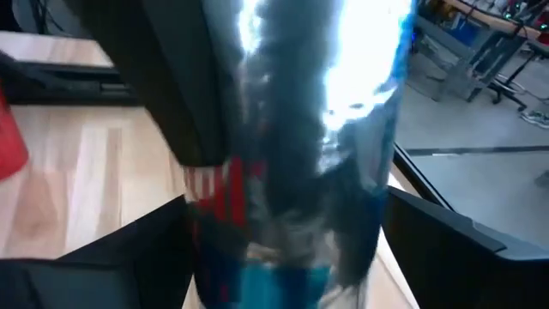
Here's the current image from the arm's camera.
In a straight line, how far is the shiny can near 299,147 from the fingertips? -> Around 59 millimeters to the shiny can near 299,147.
